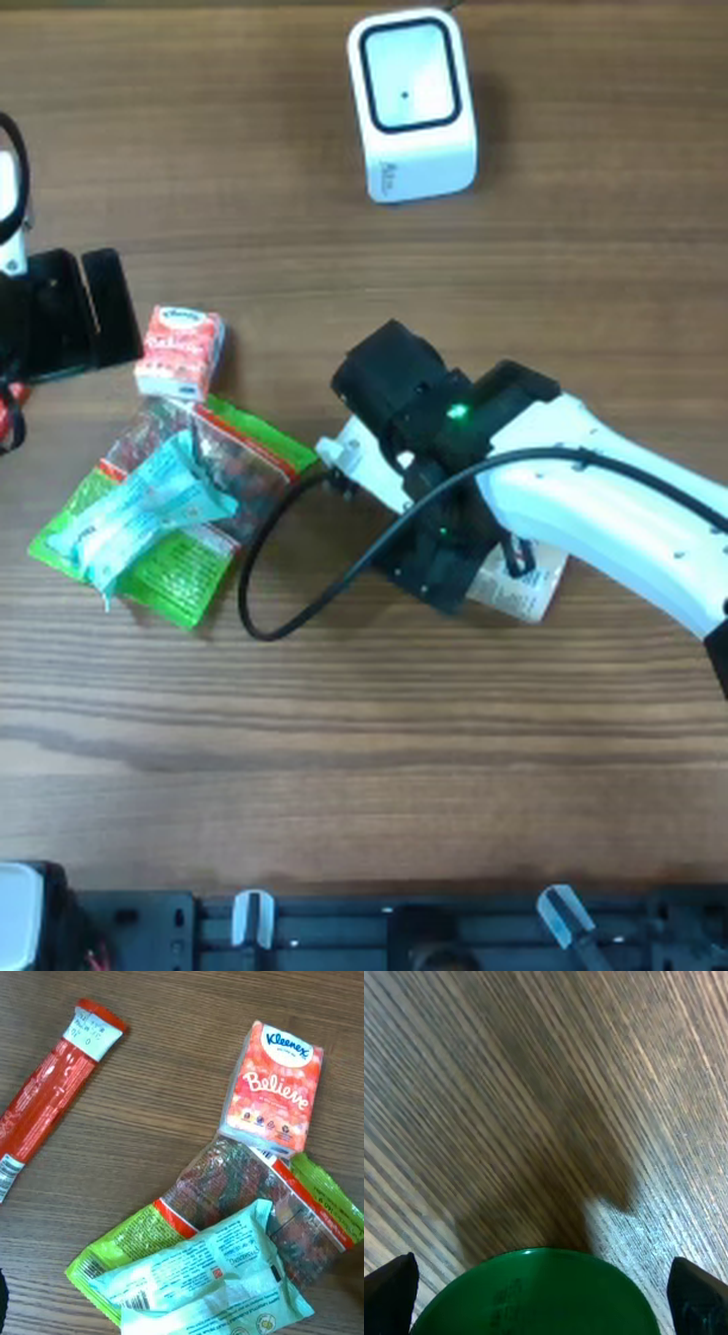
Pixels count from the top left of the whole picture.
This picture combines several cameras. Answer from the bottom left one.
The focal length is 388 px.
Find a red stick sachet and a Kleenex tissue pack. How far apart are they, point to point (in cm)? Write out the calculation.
Red stick sachet: at (38, 1101), depth ≈ 24.6 cm
Kleenex tissue pack: at (272, 1088), depth ≈ 23.4 cm
Difference across the image ≈ 14.7 cm
Depth difference = 24.6 − 23.4 = 1.2 cm
Straight-line distance = √(difference across the image² + depth difference²) = √(14.7² + 1.2²) = 14.7 cm
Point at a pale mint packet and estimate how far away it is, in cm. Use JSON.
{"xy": [212, 1287], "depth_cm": 23.4}
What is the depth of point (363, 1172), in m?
0.291
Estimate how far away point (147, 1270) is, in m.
0.244
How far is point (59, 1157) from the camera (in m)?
0.263
